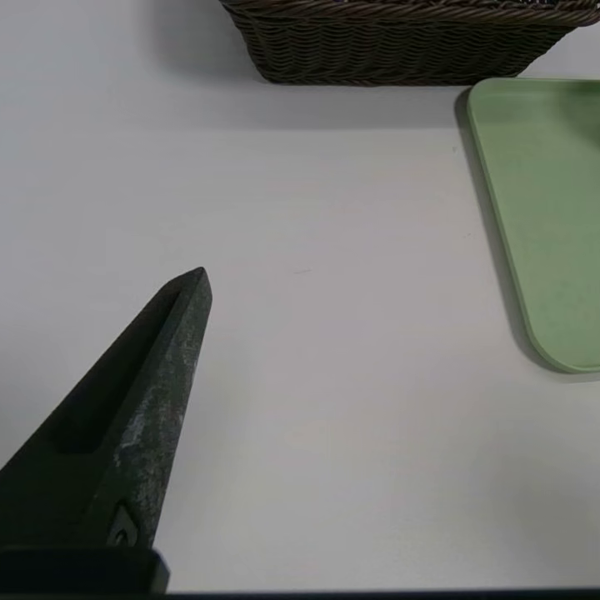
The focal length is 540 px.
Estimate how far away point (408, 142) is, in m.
0.436
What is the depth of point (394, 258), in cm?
38.5
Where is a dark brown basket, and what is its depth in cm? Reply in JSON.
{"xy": [326, 42], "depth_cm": 39.6}
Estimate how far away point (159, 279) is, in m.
0.353
